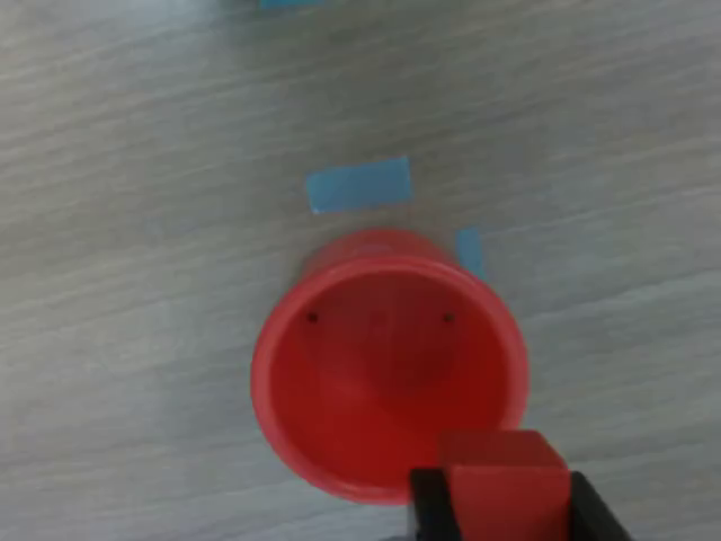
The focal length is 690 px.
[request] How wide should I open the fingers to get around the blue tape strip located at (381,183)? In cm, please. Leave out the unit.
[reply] 1.8
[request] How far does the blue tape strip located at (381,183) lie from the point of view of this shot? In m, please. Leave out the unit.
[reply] 0.290
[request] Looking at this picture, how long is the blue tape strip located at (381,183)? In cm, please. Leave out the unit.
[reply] 4.4
